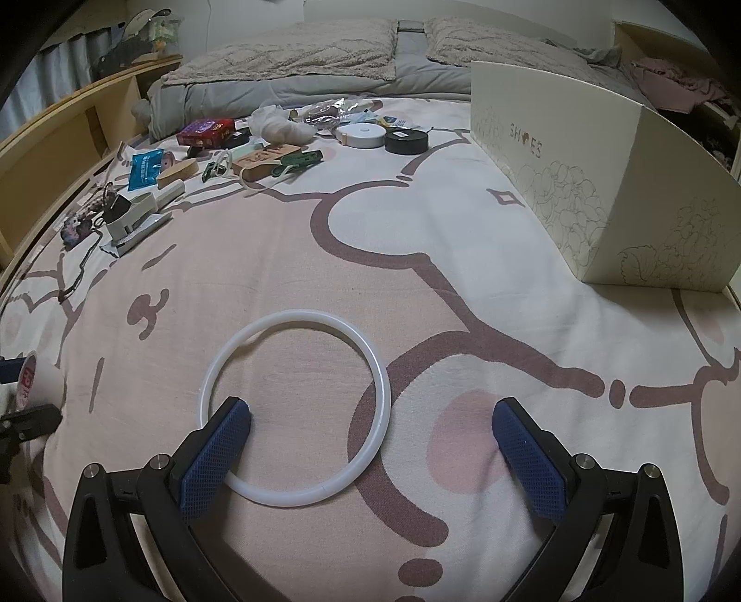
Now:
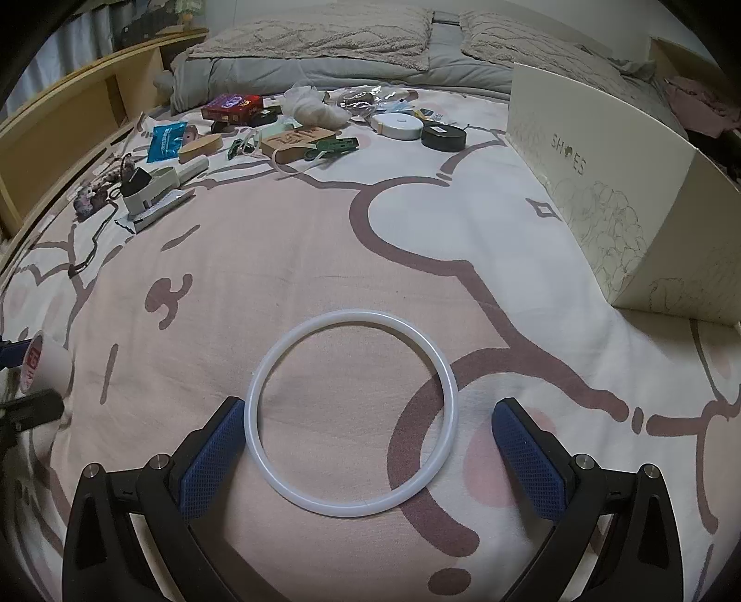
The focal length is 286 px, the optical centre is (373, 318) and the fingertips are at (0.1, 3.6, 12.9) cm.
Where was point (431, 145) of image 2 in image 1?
[394, 150]
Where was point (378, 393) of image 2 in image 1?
[336, 383]
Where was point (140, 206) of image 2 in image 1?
[122, 231]
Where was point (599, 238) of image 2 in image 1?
[561, 216]
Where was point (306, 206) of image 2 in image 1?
[272, 218]
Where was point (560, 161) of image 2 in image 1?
[519, 149]
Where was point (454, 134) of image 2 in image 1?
[415, 137]
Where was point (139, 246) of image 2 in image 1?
[122, 268]
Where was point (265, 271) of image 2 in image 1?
[234, 280]
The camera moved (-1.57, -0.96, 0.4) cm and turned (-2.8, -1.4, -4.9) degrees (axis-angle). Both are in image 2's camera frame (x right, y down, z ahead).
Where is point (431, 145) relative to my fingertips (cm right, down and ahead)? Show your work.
Match in image 1: (394, 150)
Lens distortion: too large to triangulate
Depth by eye ~ 25.3 cm
Right of the camera ~ 6.1 cm
Down from the camera ~ -17.9 cm
From the fingertips = (right, down, depth) - fingertips = (6.1, -17.9, 25.3) - (0.1, 3.6, 12.9) = (6.0, -21.5, 12.4) cm
Would the fingertips close on that exact spot? no
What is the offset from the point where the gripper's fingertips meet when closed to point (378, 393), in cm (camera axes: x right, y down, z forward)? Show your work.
Match in image 1: (336, 383)
Lens distortion: small
With the camera's turn undone = (336, 383) rotated by (2.8, 1.4, 4.9) degrees = (339, 365)
Shift in x = 339 - 378 = -39 px
Pixels from centre = 339 - 373 = -34 px
Depth = (focal length * move right - pixels from centre * move ahead) / shift = (286 * (-1.57) - (-34) * 0.4) / (-39) = (-449.02 - (-13.6)) / (-39) = -435.42 / (-39) = 11.2 cm
Right of the camera = (x - centre x) * depth / focal length = (378 - 373) * 11.2 / 286 = 0.2 cm
Down from the camera = (y - centre y) * depth / focal length = (393 - 318) * 11.2 / 286 = 2.9 cm
From the fingertips = (right, down, depth) - fingertips = (0.2, 2.9, 11.2) - (0.1, 3.6, 12.9) = (0.1, -0.7, -1.7) cm
Would the fingertips close on that exact spot? maybe
